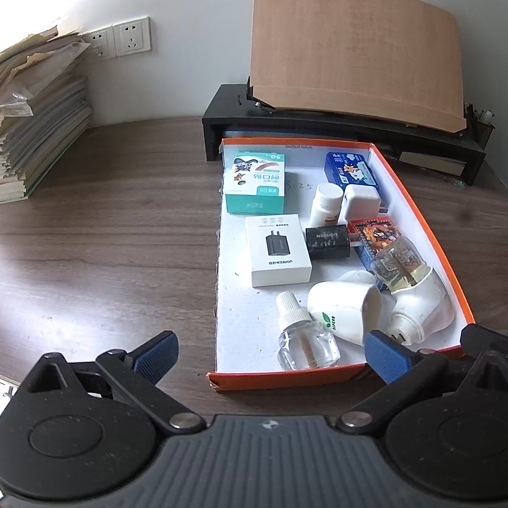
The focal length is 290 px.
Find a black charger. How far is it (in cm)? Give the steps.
Location: (328, 242)
Edge pixels: (306, 244), (349, 240)
Apparent span = sqrt((349 - 306)**2 + (244 - 240)**2) = 43 px
Physical span ~ 4.4 cm
Distance = focal length * physical span / apparent span = 290 * 4.4 / 43 = 29.7 cm
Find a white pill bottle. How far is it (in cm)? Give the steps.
Location: (326, 203)
Edge pixels: (323, 225), (330, 183)
Apparent span = sqrt((330 - 323)**2 + (225 - 183)**2) = 43 px
Physical span ~ 4.7 cm
Distance = focal length * physical span / apparent span = 290 * 4.7 / 43 = 31.7 cm
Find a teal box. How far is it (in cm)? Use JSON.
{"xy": [256, 183], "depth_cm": 34.2}
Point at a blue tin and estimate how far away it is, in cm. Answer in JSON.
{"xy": [349, 172], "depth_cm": 36.8}
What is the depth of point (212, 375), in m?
0.186
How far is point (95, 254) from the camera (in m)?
0.308
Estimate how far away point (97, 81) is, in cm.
47.6
